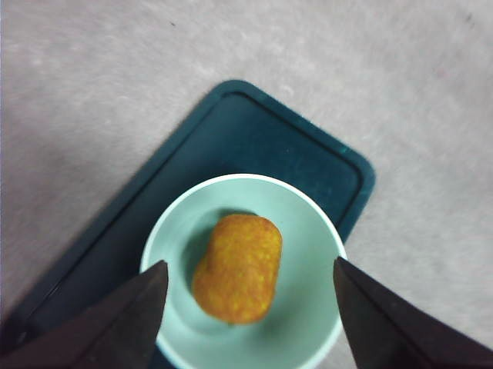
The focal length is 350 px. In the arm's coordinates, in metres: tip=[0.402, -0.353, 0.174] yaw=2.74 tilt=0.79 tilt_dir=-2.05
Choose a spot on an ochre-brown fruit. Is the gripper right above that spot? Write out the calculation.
Ochre-brown fruit: at (237, 267)
Going straight down, the gripper lands at: (243, 299)
Offset right in the image: about -0.003 m
Offset up in the image: about 0.017 m
Image right, in the arm's axes = (cos(yaw), sin(yaw)) = (cos(2.74), sin(2.74)) = (-0.920, 0.391)
Image up, in the arm's axes = (-sin(yaw), cos(yaw)) = (-0.391, -0.920)
Move = offset right * image right + offset up * image up = -0.003 * (-0.920, 0.391) + 0.017 * (-0.391, -0.920) = (-0.004, -0.017) m
New position = tip + move = (0.402, -0.353) + (-0.004, -0.017) = (0.398, -0.370) m
Distance to move = sqrt((-0.004)^2 + (-0.017)^2) = 0.017 m
Lined up (within 0.02 m)? 0.017 < 0.02, so yes
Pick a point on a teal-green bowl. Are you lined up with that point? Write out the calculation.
Teal-green bowl: at (312, 254)
Going straight down, the gripper lands at: (243, 299)
Offset right in the image: about 0.048 m
Offset up in the image: about 0.030 m
Image right, in the arm's axes = (cos(yaw), sin(yaw)) = (cos(2.74), sin(2.74)) = (-0.920, 0.391)
Image up, in the arm's axes = (-sin(yaw), cos(yaw)) = (-0.391, -0.920)
Move = offset right * image right + offset up * image up = 0.048 * (-0.920, 0.391) + 0.030 * (-0.391, -0.920) = (-0.056, -0.009) m
New position = tip + move = (0.402, -0.353) + (-0.056, -0.009) = (0.346, -0.362) m
Distance to move = sqrt((-0.056)^2 + (-0.009)^2) = 0.057 m
Lined up (within 0.02 m)? 0.057 >= 0.02, so no
